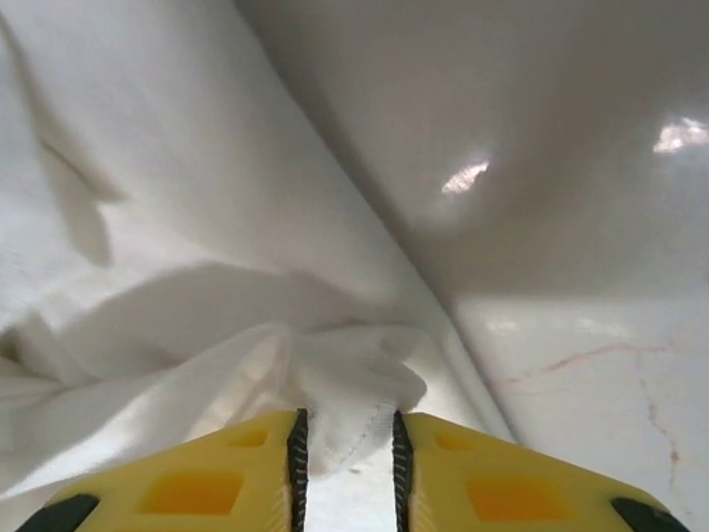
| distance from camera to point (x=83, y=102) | 9.1 centimetres. |
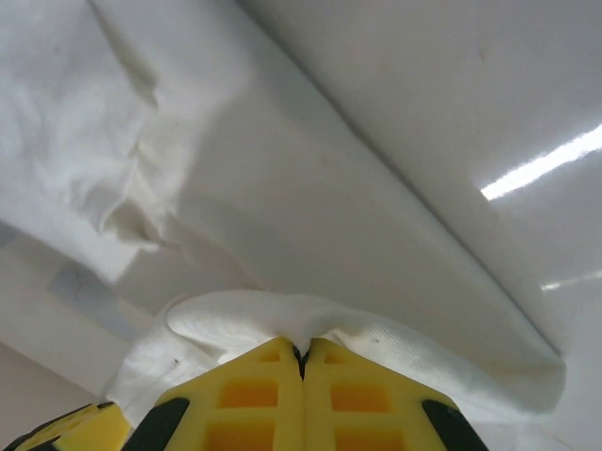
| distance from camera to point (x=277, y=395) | 7.0 centimetres. |
